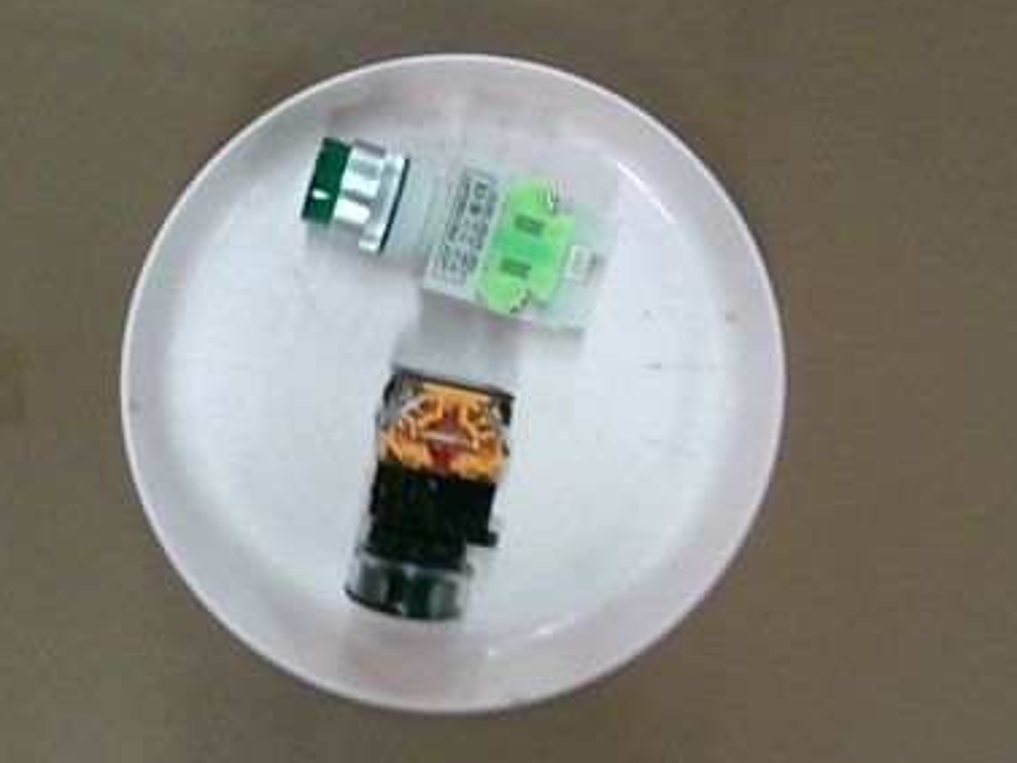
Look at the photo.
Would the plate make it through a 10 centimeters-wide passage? No.
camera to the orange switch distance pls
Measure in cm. 28.6 centimeters.
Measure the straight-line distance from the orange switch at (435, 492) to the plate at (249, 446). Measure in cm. 5.6 centimeters.
